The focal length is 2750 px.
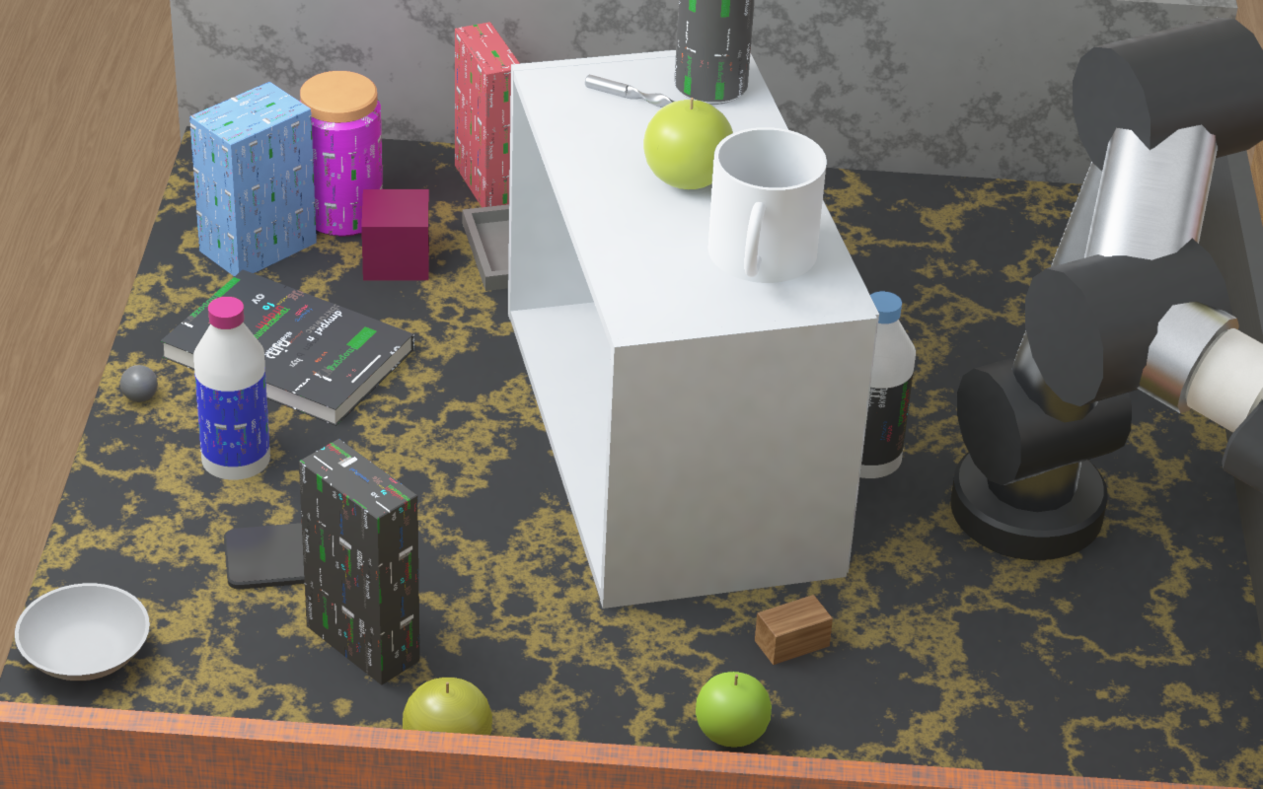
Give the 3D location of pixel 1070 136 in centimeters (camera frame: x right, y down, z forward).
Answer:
(45.4, -26.7, 284.5)

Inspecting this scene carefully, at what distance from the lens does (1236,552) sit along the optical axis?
2422 millimetres

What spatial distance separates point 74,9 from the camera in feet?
14.90

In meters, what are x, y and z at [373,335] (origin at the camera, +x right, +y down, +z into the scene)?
(-0.243, -0.055, 2.585)

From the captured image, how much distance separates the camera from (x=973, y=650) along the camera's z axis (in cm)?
231.3

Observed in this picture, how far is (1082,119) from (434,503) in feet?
2.25

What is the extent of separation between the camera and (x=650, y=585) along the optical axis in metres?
2.33

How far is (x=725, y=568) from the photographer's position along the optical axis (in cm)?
233.9

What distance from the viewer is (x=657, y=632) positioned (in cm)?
231.4

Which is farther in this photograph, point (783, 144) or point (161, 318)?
point (161, 318)

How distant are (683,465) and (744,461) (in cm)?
5.2

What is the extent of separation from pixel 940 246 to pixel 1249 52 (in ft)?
2.41

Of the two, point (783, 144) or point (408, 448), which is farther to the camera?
point (408, 448)

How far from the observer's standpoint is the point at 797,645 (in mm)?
2288

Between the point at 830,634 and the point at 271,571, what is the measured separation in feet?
1.57

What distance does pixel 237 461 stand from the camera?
95.80 inches

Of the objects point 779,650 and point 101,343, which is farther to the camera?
point 101,343
